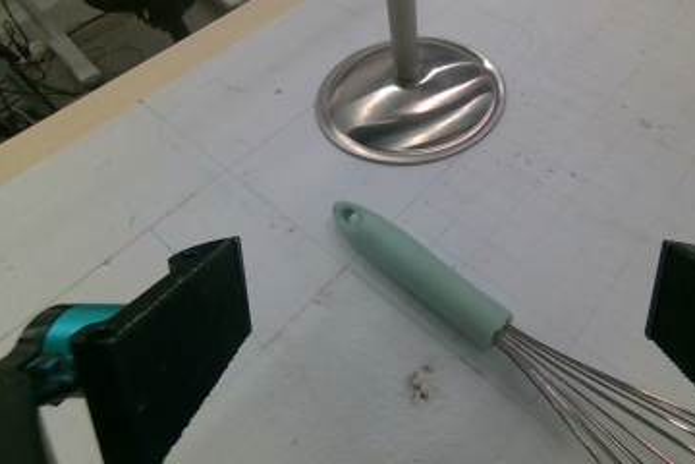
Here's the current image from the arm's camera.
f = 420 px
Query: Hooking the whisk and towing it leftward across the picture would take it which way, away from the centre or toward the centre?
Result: toward the centre
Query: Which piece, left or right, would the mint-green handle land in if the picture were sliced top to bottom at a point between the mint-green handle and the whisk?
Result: left
